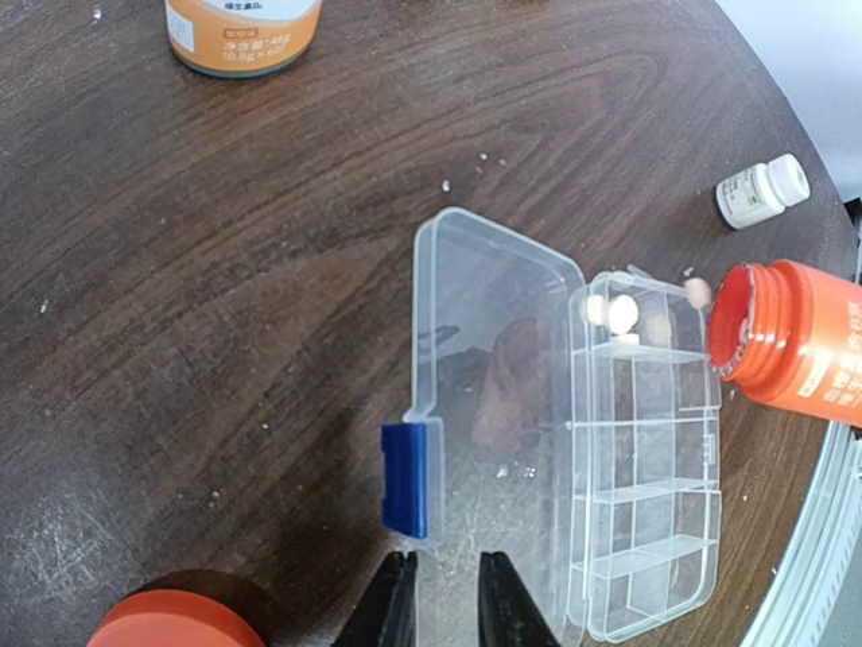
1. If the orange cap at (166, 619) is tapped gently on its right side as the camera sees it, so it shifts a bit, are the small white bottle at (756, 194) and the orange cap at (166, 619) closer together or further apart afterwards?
Further apart
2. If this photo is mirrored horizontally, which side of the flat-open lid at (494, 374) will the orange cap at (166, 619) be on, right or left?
Right
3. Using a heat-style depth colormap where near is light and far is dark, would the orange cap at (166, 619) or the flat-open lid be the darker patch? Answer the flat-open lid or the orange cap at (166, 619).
The flat-open lid
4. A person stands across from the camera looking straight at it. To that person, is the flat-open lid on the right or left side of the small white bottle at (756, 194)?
Right
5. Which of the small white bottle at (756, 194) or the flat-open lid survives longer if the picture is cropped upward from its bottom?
The small white bottle
